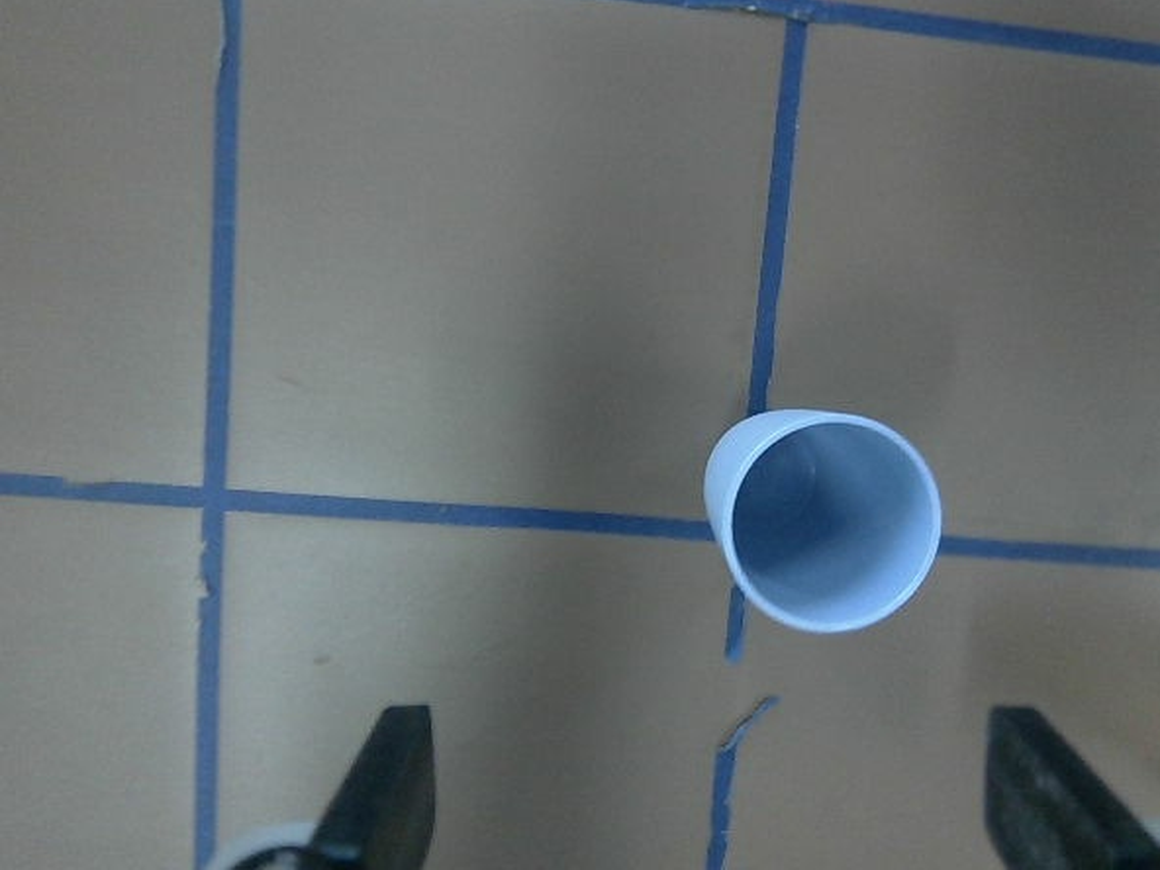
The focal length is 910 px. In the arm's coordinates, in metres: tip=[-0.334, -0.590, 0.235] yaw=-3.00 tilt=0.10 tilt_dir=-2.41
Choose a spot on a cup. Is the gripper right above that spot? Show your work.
Cup: at (820, 498)
Where the gripper would land: (615, 498)
Error right in the image ~ 0.094 m
Error up in the image ~ -0.002 m
Image right, in the arm's axes = (cos(yaw), sin(yaw)) = (cos(-3.00), sin(-3.00)) = (-0.990, -0.141)
Image up, in the arm's axes = (-sin(yaw), cos(yaw)) = (0.141, -0.990)
Move = error right * image right + error up * image up = 0.094 * (-0.990, -0.141) + (-0.002) * (0.141, -0.990) = (-0.093, -0.011) m
Target = tip + move = (-0.334, -0.590) + (-0.093, -0.011) = (-0.427, -0.601) m
Distance to move = sqrt((-0.093)**2 + (-0.011)**2) = 0.094 m
Lined up (within 0.02 m)? 0.094 >= 0.02, so no
